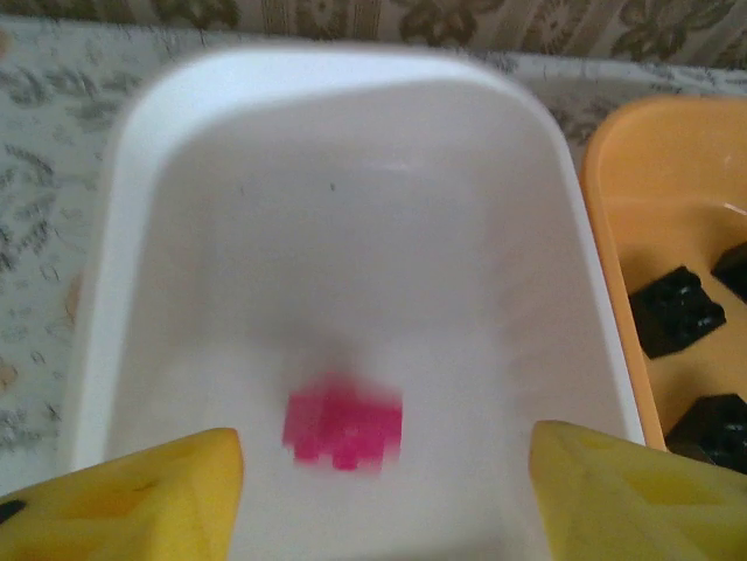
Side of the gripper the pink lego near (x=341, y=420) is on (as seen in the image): left
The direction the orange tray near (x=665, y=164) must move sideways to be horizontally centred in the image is left.
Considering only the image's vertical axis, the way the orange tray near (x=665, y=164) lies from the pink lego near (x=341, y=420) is up.
